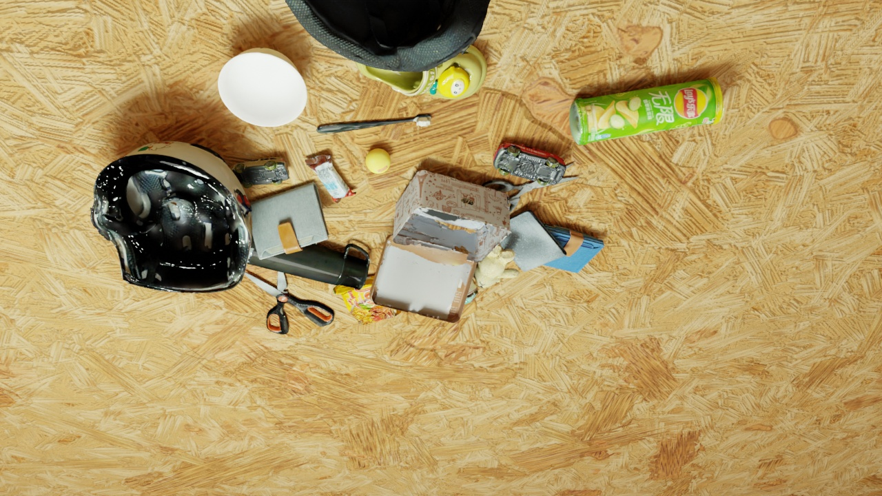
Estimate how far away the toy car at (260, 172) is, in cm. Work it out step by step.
Edge pixels: (236, 175), (287, 169)
Actual span across the view ≈ 8.4 cm
Span in the image = √((287 - 236)² + (175 - 169)²) = 51 px
Focal length ≈ 630 px
Distance = focal length × actual span / span in the image = 630 × 8.4 / 51 = 103.8 cm
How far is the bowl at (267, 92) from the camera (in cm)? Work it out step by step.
Edge pixels: (217, 87), (306, 87)
Actual span across the view ≈ 12.4 cm
Span in the image = 306 - 217 = 89 px
Distance = focal length × actual span / span in the image = 630 × 12.4 / 89 = 87.8 cm
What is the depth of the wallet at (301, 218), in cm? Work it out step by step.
Edge pixels: (252, 232), (322, 212)
Actual span across the view ≈ 12.4 cm
Span in the image = √((322 - 252)² + (232 - 212)²) = 73 px
Distance = focal length × actual span / span in the image = 630 × 12.4 / 73 = 107.0 cm
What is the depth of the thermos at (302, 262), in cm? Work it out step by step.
Edge pixels: (252, 252), (368, 271)
Actual span across the view ≈ 21.6 cm
Span in the image = √((368 - 252)² + (271 - 252)²) = 118 px
Distance = focal length × actual span / span in the image = 630 × 21.6 / 118 = 115.3 cm
